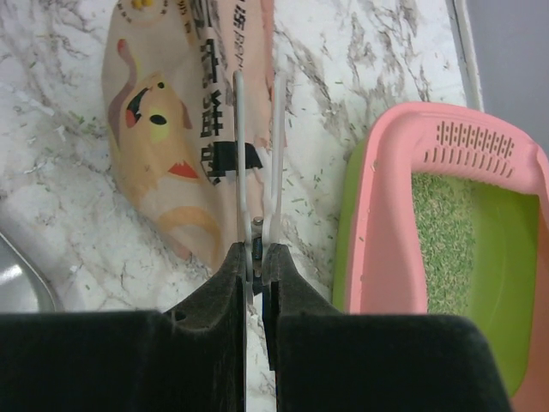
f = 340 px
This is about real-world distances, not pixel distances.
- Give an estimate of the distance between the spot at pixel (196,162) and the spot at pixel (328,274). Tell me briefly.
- Looks like 24.7 cm.
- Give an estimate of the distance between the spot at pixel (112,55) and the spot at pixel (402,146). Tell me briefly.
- Looks like 26.7 cm.
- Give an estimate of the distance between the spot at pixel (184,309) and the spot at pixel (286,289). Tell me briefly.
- Looks like 2.8 cm.
